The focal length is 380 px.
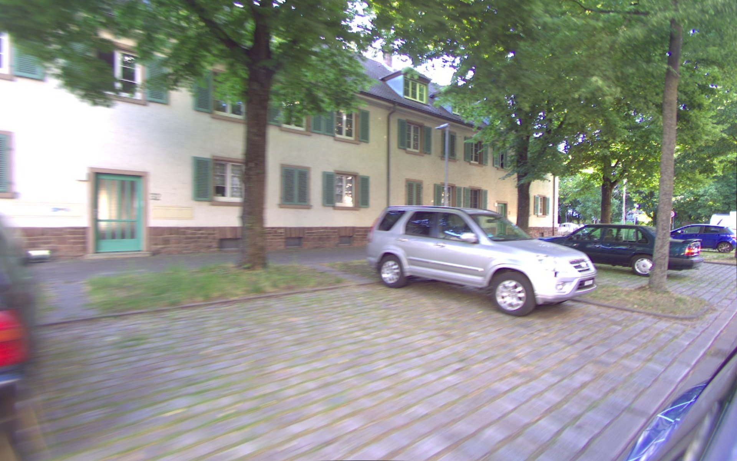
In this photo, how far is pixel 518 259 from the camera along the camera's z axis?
584cm

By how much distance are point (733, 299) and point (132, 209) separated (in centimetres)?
1477

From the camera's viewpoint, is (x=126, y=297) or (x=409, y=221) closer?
(x=126, y=297)

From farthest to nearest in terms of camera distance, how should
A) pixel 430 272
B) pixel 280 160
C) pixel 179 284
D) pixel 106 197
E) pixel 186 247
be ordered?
pixel 280 160 → pixel 186 247 → pixel 106 197 → pixel 430 272 → pixel 179 284

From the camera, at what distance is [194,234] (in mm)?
12233

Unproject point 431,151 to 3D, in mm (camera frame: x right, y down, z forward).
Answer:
(3487, -3685, 19661)

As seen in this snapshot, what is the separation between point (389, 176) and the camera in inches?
695

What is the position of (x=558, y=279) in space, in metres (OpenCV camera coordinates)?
(2.83, 0.74, 5.52)

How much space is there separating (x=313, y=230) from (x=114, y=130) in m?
7.19

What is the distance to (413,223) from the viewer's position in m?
7.61

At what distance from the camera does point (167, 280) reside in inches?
270

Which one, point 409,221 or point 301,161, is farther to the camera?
point 301,161

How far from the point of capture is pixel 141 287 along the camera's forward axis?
6.46 metres

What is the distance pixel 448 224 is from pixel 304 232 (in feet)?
28.0

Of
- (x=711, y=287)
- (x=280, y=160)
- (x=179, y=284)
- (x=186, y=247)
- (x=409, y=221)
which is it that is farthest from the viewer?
(x=280, y=160)

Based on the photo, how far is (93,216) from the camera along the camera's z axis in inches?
414

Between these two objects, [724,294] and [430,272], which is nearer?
[430,272]

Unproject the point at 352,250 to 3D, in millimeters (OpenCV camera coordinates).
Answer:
(-407, 867, 13935)

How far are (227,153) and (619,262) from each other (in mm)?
12793

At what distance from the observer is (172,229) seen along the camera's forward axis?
11782mm

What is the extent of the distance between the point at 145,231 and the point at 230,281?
20.0 feet

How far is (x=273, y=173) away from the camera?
13957mm

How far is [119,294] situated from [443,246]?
527 cm
